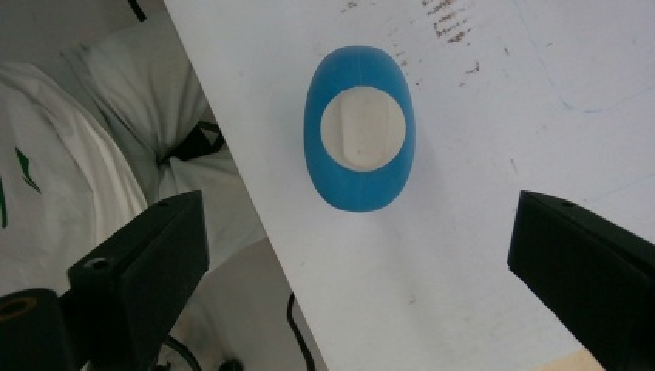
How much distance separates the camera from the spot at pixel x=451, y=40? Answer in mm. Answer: Roughly 313 millimeters
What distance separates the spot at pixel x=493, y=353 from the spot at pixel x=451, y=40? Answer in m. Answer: Roughly 0.295 meters
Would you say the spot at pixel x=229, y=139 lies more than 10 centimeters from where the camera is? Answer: Yep
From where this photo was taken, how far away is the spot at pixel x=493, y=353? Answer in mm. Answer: Roughly 313 millimeters
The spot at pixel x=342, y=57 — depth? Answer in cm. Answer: Roughly 16.2 centimeters
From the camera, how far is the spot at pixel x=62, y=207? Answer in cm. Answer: Roughly 37.2 centimeters
